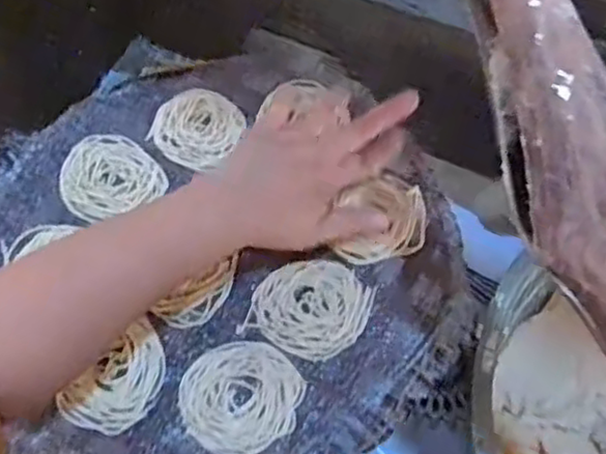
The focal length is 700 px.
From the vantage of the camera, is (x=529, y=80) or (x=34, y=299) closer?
(x=529, y=80)

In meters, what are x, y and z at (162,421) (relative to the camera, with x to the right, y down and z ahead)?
(-0.091, 0.125, 0.451)

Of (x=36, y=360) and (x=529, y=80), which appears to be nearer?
(x=529, y=80)

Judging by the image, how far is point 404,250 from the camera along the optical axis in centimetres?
51.2

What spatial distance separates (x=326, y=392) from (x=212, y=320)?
0.094m

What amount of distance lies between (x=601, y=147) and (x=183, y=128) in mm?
348

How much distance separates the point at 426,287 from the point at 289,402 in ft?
0.419

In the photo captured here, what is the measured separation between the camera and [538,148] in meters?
0.298

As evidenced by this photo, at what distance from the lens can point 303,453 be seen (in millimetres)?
442

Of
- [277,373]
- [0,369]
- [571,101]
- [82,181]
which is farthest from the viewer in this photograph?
[82,181]

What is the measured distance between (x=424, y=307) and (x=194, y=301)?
161 mm

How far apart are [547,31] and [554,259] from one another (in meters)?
0.095

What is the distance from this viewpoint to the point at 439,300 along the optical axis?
49.6 cm

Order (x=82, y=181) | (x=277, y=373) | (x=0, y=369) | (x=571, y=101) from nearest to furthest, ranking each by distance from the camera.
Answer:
(x=571, y=101)
(x=0, y=369)
(x=277, y=373)
(x=82, y=181)

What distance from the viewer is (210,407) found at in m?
0.455

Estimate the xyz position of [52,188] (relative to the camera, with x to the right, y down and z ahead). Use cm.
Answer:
(-19.3, -3.0, 54.1)

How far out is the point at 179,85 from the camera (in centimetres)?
58.0

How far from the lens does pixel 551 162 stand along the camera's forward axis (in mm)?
295

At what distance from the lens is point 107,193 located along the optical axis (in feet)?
1.743

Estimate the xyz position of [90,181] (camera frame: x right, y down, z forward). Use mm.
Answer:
(-161, -34, 534)

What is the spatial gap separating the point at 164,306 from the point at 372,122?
19.3cm

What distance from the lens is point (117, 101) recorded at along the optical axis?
0.574 metres
